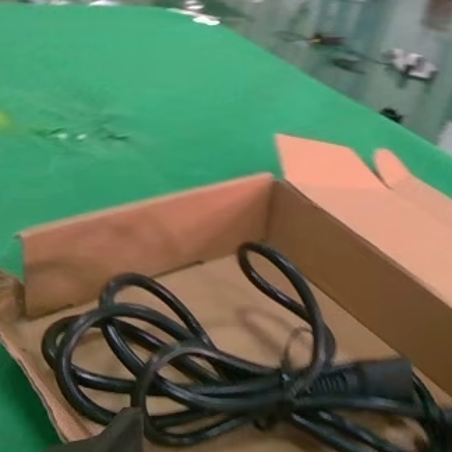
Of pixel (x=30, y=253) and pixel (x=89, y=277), pixel (x=89, y=277) is lower.
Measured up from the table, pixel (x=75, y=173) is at 0 millimetres.
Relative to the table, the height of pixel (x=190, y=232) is 26 millimetres.
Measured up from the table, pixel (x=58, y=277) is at 24 millimetres.
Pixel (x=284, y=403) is 20 millimetres above the table.
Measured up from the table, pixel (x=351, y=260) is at 30 millimetres.
